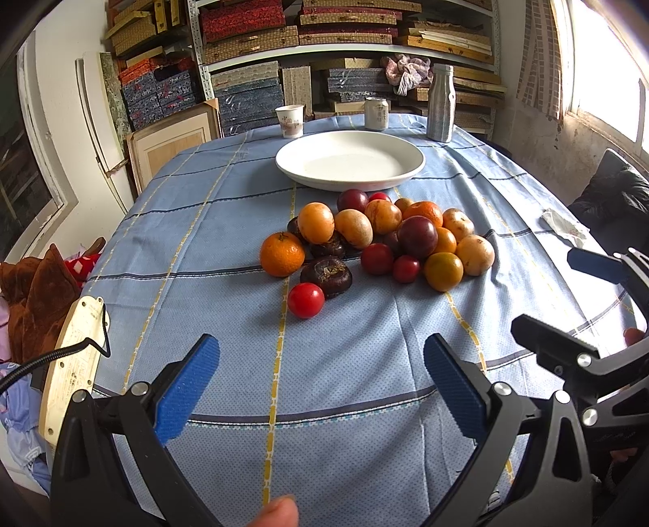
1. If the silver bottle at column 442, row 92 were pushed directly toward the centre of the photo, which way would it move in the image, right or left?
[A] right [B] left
B
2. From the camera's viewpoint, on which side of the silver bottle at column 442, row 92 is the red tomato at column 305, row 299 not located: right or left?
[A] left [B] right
B
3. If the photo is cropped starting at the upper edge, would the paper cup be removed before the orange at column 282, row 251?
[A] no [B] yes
B
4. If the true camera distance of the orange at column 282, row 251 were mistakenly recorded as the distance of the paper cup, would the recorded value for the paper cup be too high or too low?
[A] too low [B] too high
A
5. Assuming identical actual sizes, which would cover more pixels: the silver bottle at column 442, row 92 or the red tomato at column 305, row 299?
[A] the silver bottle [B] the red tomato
B
